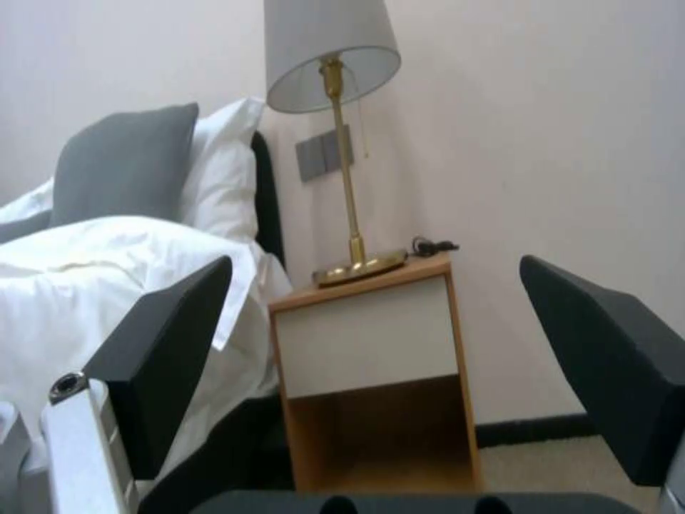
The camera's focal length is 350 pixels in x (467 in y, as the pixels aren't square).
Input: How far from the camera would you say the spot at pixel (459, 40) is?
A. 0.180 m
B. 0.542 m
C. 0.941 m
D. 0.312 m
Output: C
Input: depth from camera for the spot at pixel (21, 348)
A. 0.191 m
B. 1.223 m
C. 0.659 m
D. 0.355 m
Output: D
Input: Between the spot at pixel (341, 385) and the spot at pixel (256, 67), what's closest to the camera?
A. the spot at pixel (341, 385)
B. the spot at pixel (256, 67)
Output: A
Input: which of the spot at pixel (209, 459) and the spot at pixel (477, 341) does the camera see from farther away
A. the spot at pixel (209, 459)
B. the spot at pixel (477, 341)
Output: B
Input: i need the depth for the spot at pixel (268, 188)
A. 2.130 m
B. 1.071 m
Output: B
